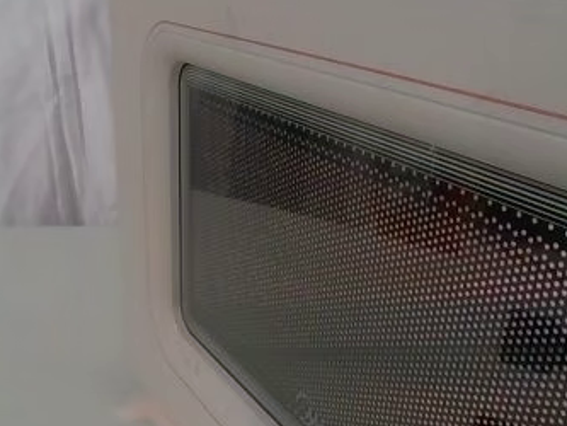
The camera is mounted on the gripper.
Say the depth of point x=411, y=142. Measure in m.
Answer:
Estimated at 0.178m.
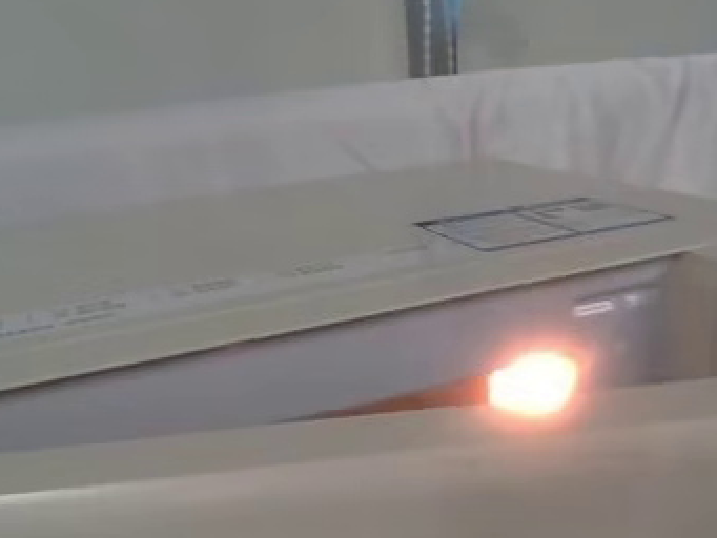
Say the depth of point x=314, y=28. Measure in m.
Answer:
Estimated at 0.807m.
